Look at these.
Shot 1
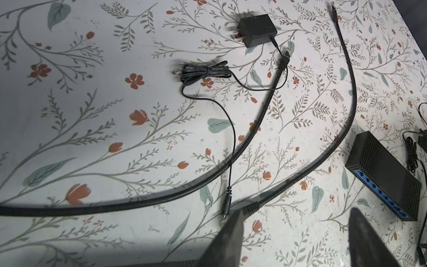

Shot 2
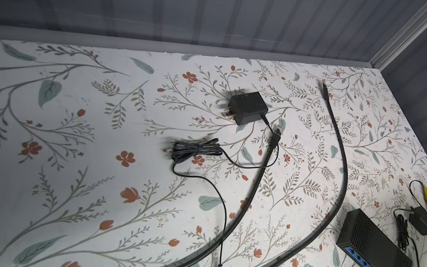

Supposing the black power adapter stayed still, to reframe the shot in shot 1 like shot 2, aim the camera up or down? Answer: up
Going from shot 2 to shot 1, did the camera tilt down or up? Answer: down
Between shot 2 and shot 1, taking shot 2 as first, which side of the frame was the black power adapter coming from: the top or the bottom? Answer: the bottom
